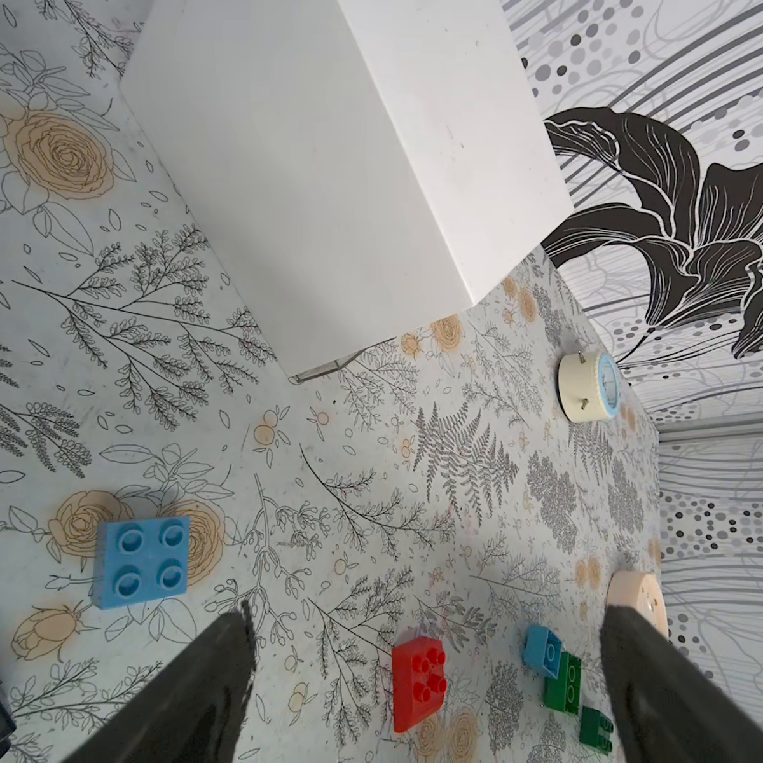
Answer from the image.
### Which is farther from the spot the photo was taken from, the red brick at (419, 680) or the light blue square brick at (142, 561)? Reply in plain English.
Of the red brick at (419, 680) and the light blue square brick at (142, 561), the more distant from the viewpoint is the red brick.

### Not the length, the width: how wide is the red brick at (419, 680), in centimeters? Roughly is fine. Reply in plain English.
A gripper closing on the red brick at (419, 680) needs an opening of about 4cm.

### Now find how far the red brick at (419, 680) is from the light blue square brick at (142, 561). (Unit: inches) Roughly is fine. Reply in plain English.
Straight-line distance, the light blue square brick at (142, 561) to the red brick at (419, 680): 8in.

